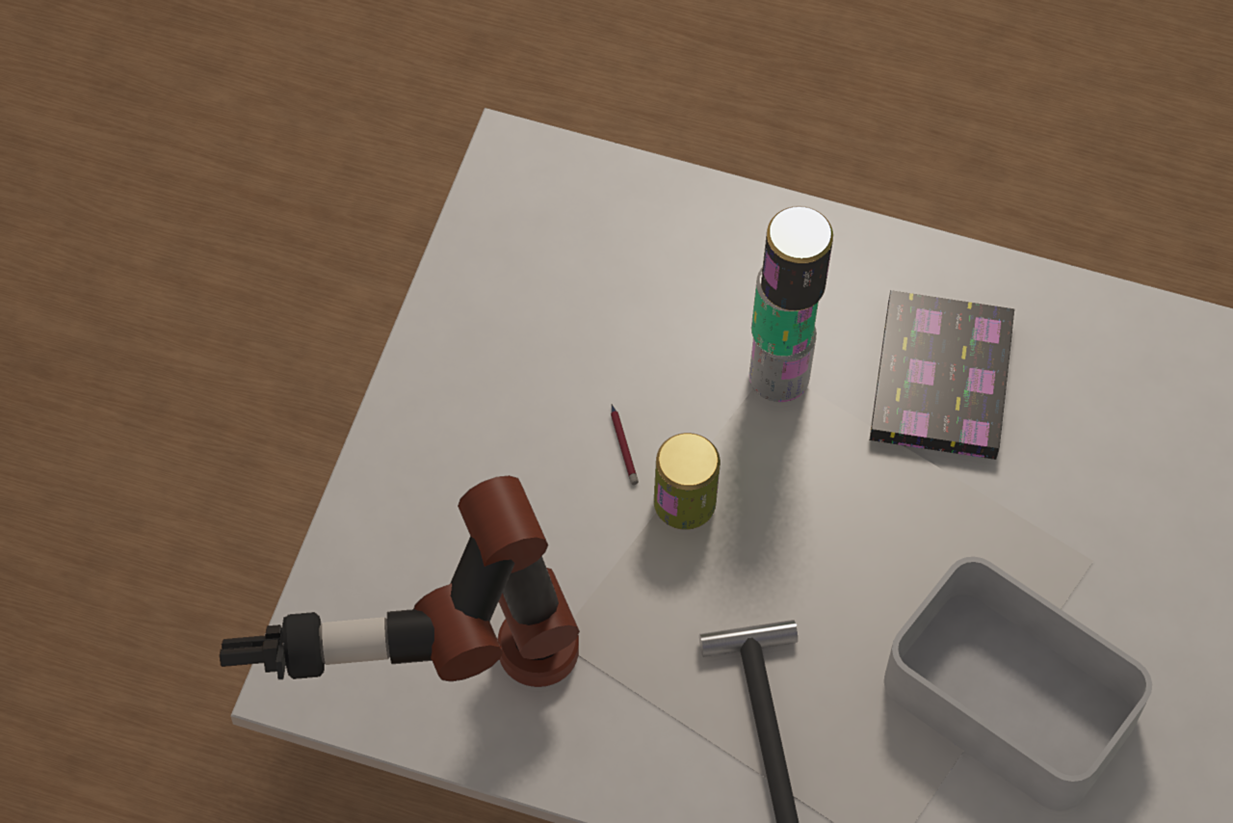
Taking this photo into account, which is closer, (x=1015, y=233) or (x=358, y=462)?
(x=358, y=462)

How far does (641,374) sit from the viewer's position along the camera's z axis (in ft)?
10.468

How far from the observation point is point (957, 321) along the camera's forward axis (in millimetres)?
3198

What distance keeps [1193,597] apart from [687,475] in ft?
2.002

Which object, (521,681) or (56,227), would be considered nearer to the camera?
(521,681)

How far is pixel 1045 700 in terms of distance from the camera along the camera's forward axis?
2.985 meters

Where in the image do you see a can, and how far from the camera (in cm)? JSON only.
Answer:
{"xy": [797, 258], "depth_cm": 288.3}

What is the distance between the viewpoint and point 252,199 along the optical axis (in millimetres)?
4431

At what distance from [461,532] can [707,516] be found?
0.947ft

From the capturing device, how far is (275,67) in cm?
456.4

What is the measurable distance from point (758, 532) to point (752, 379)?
19.6 centimetres

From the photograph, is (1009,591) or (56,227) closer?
(1009,591)

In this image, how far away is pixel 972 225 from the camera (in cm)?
442.5

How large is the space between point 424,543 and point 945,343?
675 millimetres

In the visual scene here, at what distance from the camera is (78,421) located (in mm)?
4219

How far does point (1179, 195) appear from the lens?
4.461 metres

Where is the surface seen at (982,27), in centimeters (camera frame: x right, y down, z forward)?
(64.4, -67.6, 462.8)

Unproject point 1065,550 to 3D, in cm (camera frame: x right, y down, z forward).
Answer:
(52.7, 16.3, 308.1)
